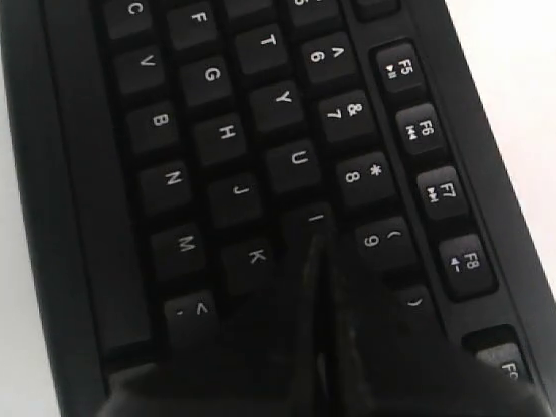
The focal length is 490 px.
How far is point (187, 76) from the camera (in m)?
0.153
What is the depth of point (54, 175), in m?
0.156
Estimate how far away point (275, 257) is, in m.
0.140
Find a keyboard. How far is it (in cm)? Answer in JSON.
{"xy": [198, 76], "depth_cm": 15.3}
